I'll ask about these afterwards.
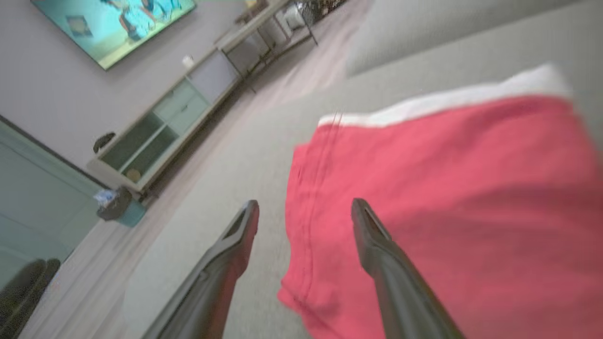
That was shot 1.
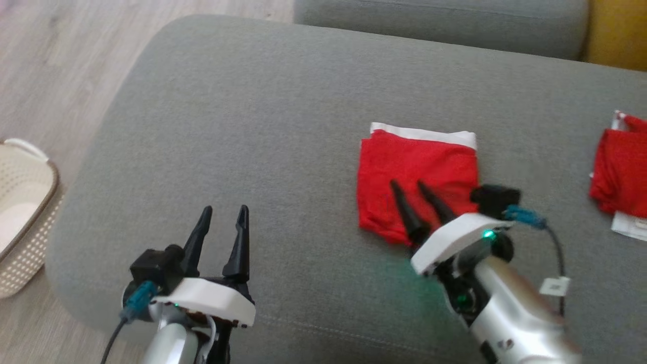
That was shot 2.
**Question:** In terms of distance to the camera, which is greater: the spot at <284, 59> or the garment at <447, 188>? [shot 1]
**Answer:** the spot at <284, 59>

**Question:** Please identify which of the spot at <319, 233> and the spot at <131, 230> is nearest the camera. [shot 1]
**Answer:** the spot at <319, 233>

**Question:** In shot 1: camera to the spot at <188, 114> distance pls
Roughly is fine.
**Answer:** 2.0 m

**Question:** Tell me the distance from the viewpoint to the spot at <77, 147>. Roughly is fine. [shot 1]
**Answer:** 1.7 m

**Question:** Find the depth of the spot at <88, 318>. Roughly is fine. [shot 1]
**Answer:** 1.3 m

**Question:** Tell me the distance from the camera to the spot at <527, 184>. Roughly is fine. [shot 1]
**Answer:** 0.1 m

